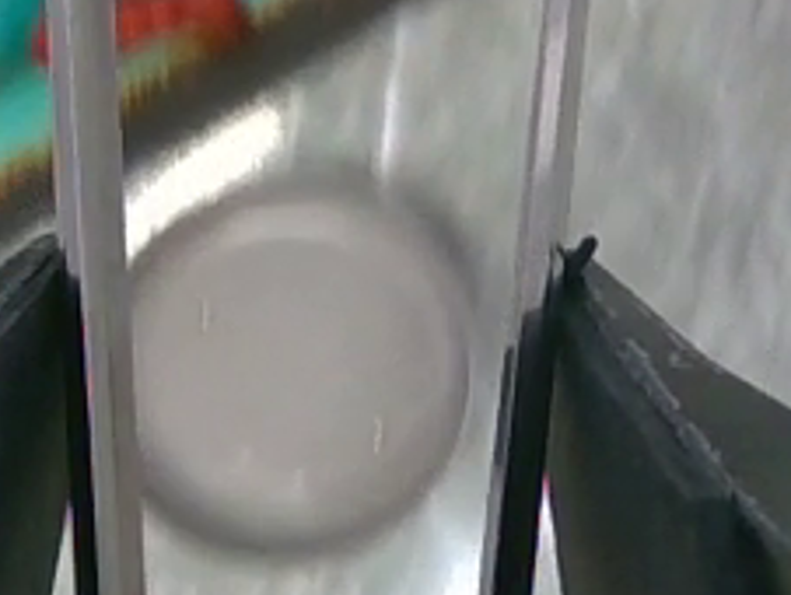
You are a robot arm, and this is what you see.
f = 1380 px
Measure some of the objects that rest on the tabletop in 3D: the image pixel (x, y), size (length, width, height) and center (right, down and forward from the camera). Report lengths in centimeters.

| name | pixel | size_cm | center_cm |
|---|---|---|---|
| gray round lid | [302, 344] | [10.6, 9.9, 2.0] | [-2.8, 1.8, 41.7] |

